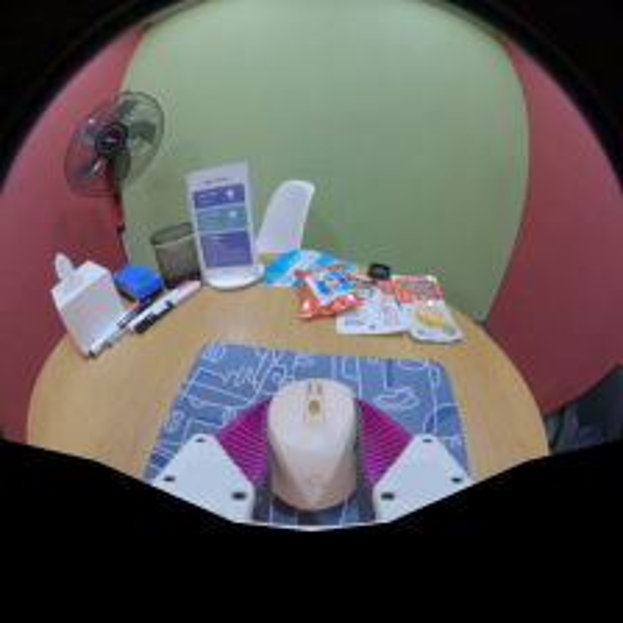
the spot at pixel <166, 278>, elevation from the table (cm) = 2
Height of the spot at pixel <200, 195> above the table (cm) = 16
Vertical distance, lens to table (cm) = 22
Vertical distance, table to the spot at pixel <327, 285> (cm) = 3
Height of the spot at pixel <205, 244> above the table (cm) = 8
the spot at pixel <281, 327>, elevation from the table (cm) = 0
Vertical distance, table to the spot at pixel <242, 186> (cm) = 16
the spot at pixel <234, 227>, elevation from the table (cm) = 10
